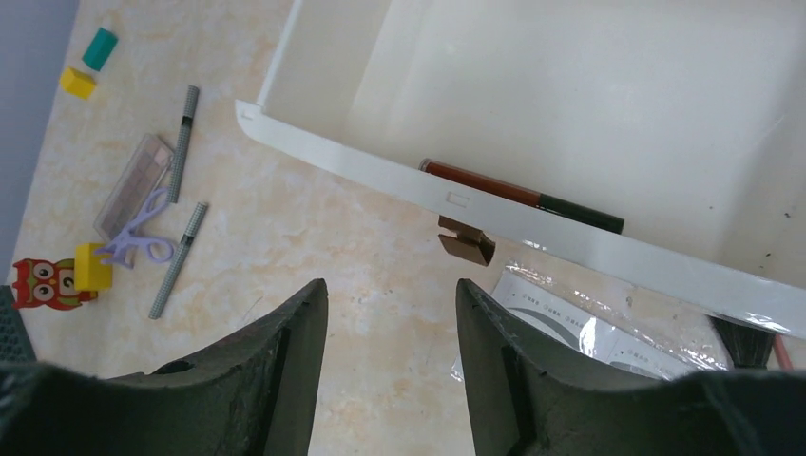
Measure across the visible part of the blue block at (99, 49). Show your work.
Physical size: about 5.2 cm
Endpoints: (89, 67), (110, 32)
Size in the image = sqrt((110 - 89)^2 + (67 - 32)^2) = 41 px
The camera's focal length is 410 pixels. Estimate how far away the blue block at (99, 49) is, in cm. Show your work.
Distance = focal length * physical size / size in the image = 410 * 5.2 / 41 = 52.0 cm
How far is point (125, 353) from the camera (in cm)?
43.4
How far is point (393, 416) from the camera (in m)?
0.308
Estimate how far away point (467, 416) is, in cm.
28.7
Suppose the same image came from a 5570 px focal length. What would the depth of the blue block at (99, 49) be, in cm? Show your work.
Distance = focal length * physical size / size in the image = 5570 * 5.2 / 41 = 706.4 cm
